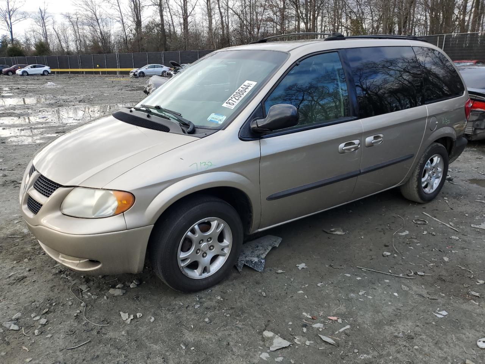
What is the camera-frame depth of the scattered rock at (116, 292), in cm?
299.8
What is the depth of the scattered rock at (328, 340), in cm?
254.3
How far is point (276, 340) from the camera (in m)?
2.529
